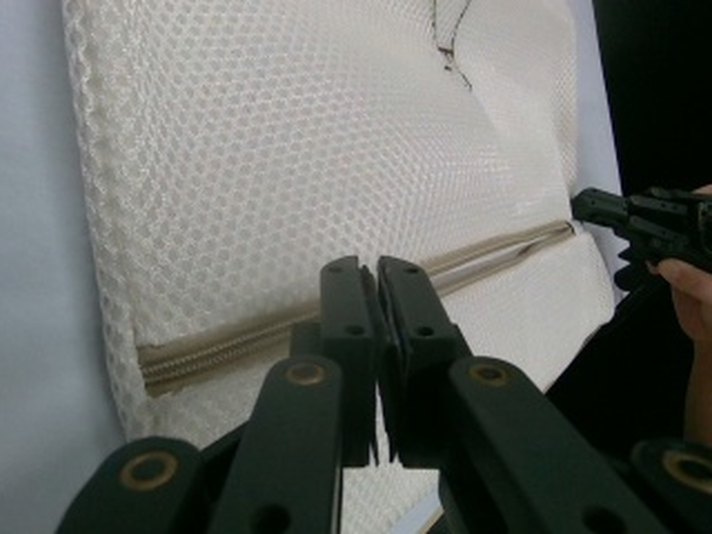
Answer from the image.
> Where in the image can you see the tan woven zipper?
(x=236, y=348)
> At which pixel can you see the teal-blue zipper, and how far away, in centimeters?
no teal-blue zipper in this image
